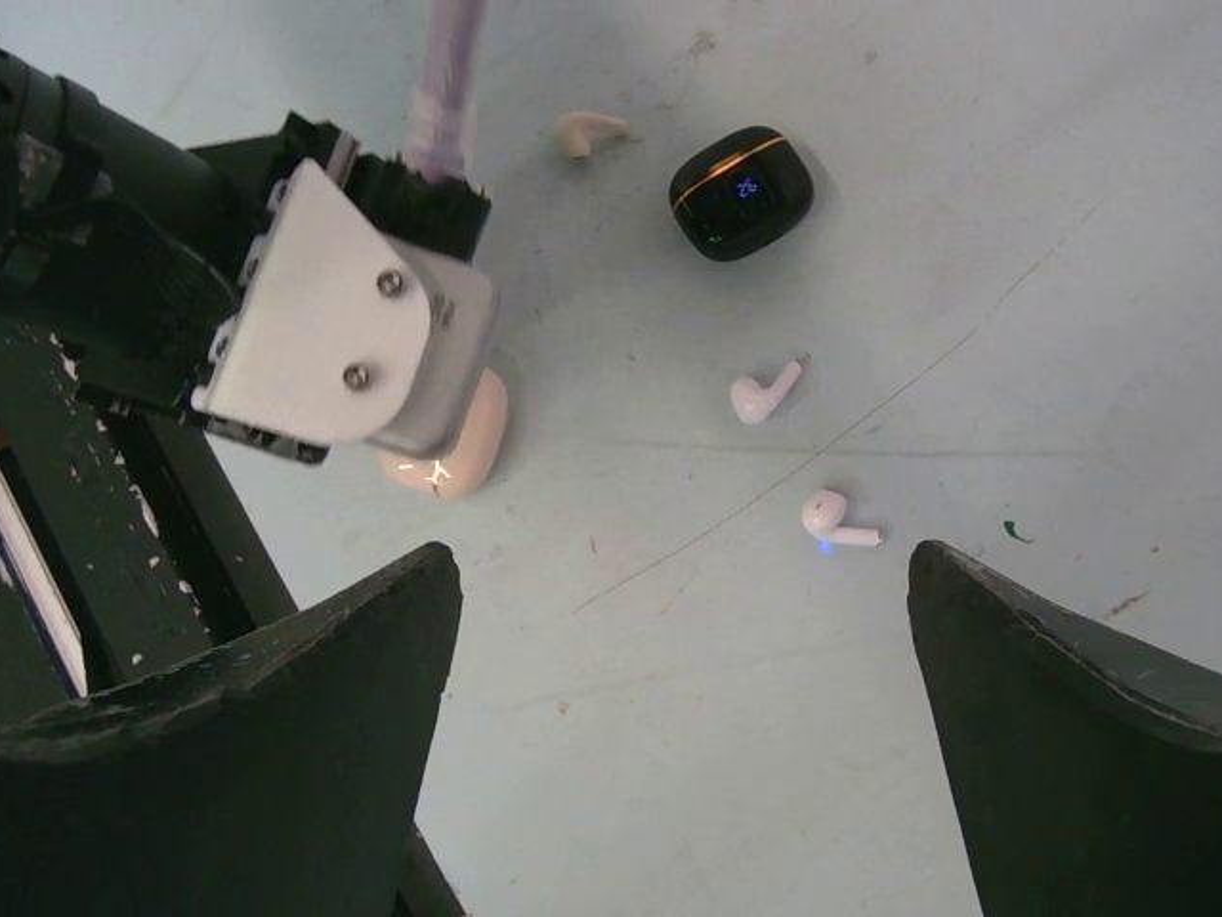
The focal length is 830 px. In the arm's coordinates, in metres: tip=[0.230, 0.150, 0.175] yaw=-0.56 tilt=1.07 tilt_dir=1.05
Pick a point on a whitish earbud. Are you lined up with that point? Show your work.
Whitish earbud: at (825, 507)
Spot straight below the gripper: (719, 585)
Gap right in the picture ≈ 0.041 m
Gap up in the picture ≈ 0.028 m
Picture right, in the arm's axes = (cos(yaw), sin(yaw)) = (cos(-0.56), sin(-0.56)) = (0.847, -0.531)
Picture up, in the arm's axes = (-sin(yaw), cos(yaw)) = (0.531, 0.847)
Move = gap right × picture right + gap up × picture up = 0.041 × (0.847, -0.531) + 0.028 × (0.531, 0.847) = (0.050, 0.002) m
Target = tip + move = (0.230, 0.150) + (0.050, 0.002) = (0.280, 0.152) m
Length of the move = √(0.050² + 0.002²) = 0.050 m
Lined up (within 0.02 m)? 0.050 ≥ 0.02, so no
